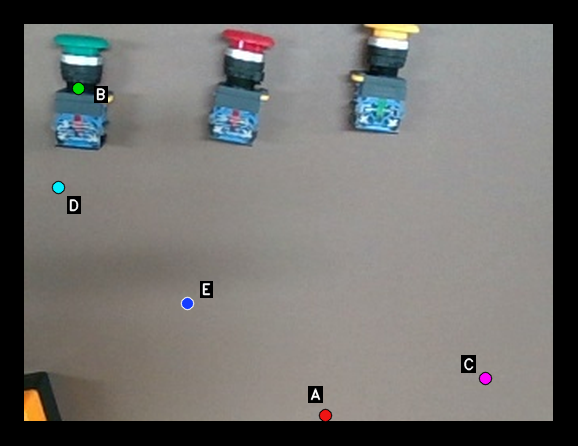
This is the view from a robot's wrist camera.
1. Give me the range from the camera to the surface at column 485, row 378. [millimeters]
about 556 mm
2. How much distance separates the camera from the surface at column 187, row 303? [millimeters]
about 514 mm
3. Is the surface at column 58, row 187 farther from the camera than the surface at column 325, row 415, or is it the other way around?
the surface at column 325, row 415
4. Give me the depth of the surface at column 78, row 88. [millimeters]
about 443 mm
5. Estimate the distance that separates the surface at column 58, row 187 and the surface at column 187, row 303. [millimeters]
about 140 mm
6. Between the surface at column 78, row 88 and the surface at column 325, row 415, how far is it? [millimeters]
about 346 mm
